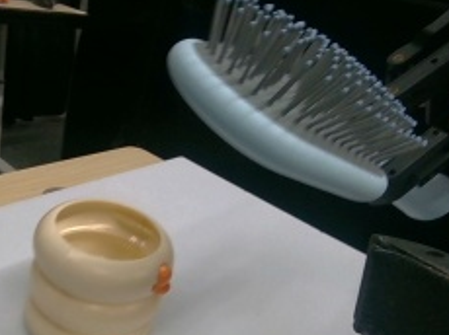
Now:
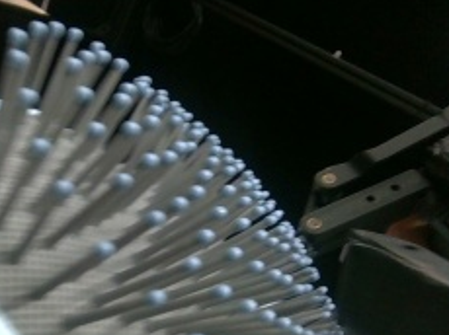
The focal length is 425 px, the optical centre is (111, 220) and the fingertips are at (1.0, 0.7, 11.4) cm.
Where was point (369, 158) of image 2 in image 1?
[428, 33]
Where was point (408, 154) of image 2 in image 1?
out of view
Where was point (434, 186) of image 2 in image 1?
out of view
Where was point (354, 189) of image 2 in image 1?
[419, 59]
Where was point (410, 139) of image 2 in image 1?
out of view
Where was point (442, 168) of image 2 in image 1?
out of view
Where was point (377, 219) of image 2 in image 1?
[445, 75]
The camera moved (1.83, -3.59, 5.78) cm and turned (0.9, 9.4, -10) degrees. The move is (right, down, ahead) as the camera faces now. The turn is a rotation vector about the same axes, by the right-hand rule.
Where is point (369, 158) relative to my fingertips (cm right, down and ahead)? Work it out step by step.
In image 1: (428, 33)
Lens distortion: small
With the camera's turn undone = (428, 33) rotated by (-0.9, -9.4, 10) degrees = (352, 105)
Parallax in y = 105 − 158 = -53 px
Pixels from centre = 105 − 220 = -115 px
Depth = (focal length × move down − pixels from centre × move ahead) ÷ parallax = (425 × (-3.59) − (-115) × 5.78) ÷ (-53) = (-1525.75 − (-664.7)) ÷ (-53) = -861.05 ÷ (-53) = 16.2 cm
Right of the camera = (x − centre x) × depth ÷ focal length = (369 − 111) × 16.2 ÷ 425 = 9.8 cm
Down from the camera = (y − centre y) × depth ÷ focal length = (158 − 220) × 16.2 ÷ 425 = -2.4 cm
From the fingertips = (right, down, depth) − fingertips = (9.8, -2.4, 16.2) − (1.0, 0.7, 11.4) = (8.8, -3.1, 4.8) cm
Between the fingers? no
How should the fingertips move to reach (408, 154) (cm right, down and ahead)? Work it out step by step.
In image 1: out of view, so can't triangulate
Depth ≈ 16.6 cm
Right of the camera = (x − centre x) × depth ÷ focal length = (408 − 111) × 16.6 ÷ 425 = 11.6 cm
Down from the camera = (y − centre y) × depth ÷ focal length = (154 − 220) × 16.6 ÷ 425 = -2.6 cm
From the fingertips = (right, down, depth) − fingertips = (11.6, -2.6, 16.6) − (1.0, 0.7, 11.4) = (10.6, -3.3, 5.2) cm
Between the fingers? no
